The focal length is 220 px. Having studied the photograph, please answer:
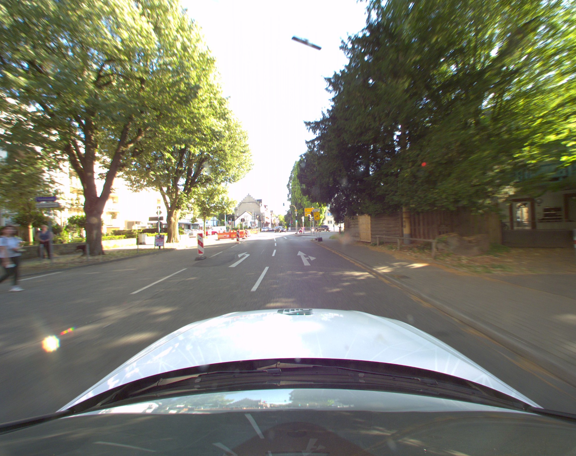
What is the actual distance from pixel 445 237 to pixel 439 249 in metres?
0.57

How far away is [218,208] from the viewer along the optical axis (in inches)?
1353

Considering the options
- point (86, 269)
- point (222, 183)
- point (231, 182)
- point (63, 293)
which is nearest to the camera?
point (63, 293)

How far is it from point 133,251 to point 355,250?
13.9 m

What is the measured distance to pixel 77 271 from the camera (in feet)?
26.5

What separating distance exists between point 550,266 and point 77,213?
44.9m

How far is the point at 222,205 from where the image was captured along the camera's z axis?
102 feet

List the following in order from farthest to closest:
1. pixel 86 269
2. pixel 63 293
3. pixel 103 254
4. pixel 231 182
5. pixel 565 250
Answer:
pixel 231 182
pixel 103 254
pixel 86 269
pixel 565 250
pixel 63 293

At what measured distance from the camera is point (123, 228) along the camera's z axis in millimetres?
33262

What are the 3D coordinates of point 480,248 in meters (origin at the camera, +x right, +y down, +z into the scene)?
(6.69, 0.77, 7.67)

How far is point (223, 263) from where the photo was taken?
8.66m

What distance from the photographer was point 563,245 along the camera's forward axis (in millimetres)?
8045

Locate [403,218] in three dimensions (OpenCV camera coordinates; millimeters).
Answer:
(5697, -414, 10982)

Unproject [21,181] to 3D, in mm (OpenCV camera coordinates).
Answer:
(-12415, -2038, 9898)

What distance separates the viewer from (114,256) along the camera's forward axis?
39.0ft

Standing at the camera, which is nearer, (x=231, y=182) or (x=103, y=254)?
(x=103, y=254)

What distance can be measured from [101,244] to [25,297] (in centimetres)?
883

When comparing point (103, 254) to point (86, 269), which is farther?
point (103, 254)

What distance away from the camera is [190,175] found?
21.1 meters

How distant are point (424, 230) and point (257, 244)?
1135 centimetres

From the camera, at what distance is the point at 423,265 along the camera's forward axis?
6539 millimetres

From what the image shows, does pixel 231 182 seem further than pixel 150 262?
Yes

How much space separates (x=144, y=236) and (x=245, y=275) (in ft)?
64.9
